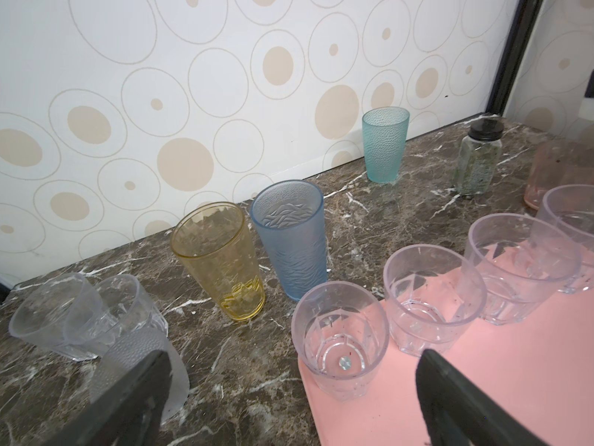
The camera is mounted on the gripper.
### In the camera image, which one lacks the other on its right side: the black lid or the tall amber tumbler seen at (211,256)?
The black lid.

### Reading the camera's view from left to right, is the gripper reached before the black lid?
Yes.

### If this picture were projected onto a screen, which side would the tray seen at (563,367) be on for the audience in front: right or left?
Right.

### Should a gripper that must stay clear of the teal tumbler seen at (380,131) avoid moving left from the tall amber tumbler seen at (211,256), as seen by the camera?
No.

